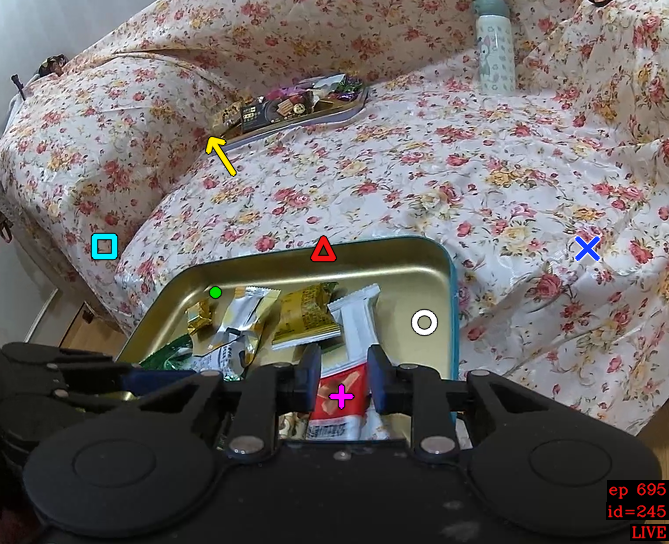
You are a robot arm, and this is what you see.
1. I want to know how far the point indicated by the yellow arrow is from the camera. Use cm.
Approx. 65.5 centimetres
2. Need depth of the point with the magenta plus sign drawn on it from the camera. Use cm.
Approx. 19.1 centimetres
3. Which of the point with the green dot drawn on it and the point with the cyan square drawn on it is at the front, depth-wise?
The point with the green dot drawn on it
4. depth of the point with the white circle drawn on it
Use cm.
Approx. 23.0 centimetres
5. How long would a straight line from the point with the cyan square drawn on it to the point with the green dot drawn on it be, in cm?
Approx. 29.2 centimetres
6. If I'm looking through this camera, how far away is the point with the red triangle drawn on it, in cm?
Approx. 28.2 centimetres
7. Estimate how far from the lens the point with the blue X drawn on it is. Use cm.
Approx. 21.2 centimetres
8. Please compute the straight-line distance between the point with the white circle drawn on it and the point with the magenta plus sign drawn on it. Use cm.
Approx. 8.2 centimetres
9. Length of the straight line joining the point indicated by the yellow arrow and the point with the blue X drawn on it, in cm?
Approx. 71.4 centimetres
